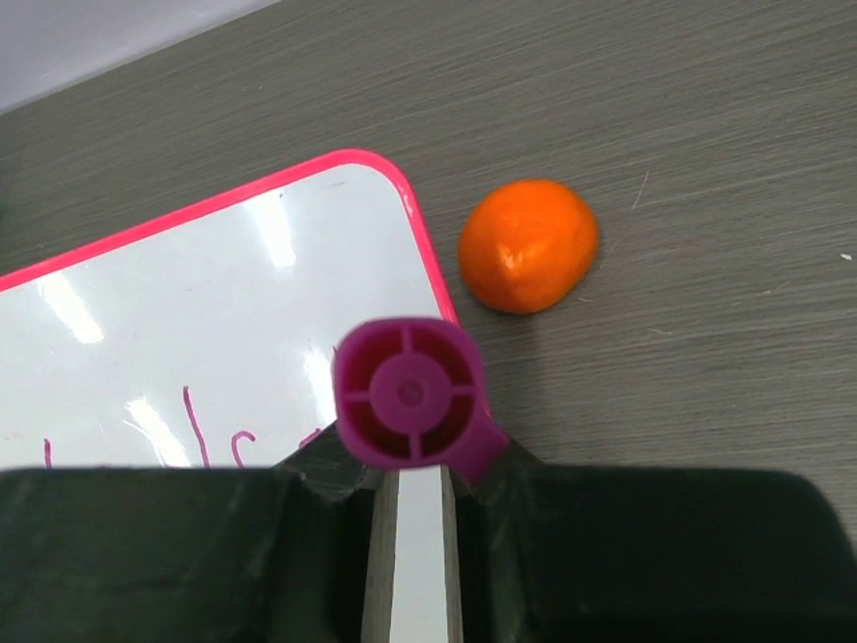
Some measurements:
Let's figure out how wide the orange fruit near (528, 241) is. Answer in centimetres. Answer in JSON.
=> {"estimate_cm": 8.1}
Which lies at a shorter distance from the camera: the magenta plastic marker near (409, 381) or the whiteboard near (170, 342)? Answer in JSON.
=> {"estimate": "magenta plastic marker"}
